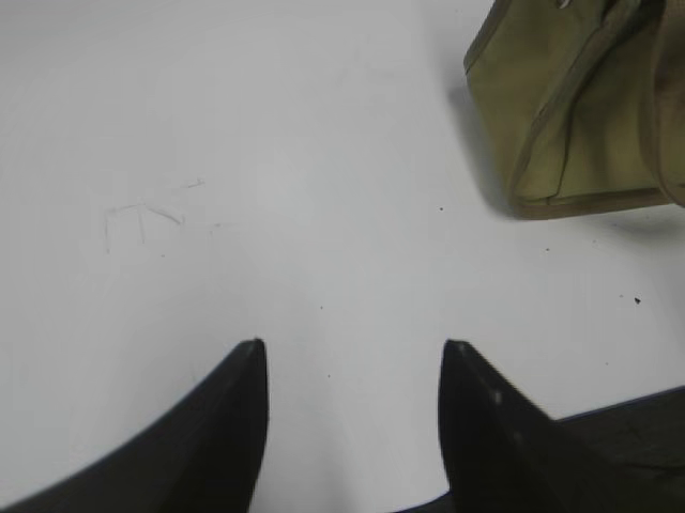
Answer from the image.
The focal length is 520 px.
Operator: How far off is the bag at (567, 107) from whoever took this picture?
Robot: roughly 12.3 in
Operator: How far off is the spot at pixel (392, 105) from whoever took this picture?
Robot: roughly 18.2 in
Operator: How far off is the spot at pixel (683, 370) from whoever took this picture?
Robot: roughly 13.7 in
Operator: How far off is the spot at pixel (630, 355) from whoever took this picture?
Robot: roughly 13.8 in
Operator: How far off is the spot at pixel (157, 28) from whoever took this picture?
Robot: roughly 20.0 in
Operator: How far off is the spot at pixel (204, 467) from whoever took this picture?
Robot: roughly 2.8 in
